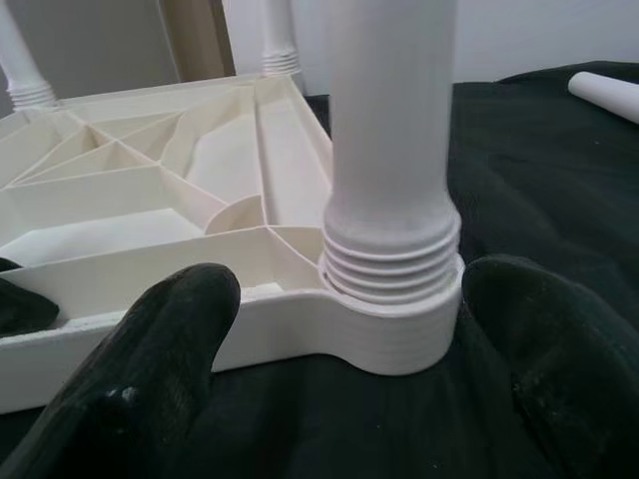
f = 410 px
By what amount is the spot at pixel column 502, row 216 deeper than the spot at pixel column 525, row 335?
17 cm
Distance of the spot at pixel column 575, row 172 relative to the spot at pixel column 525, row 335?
27 cm
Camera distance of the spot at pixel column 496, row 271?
9 cm
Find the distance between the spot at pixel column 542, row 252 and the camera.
21 cm
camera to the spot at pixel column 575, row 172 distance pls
29 cm
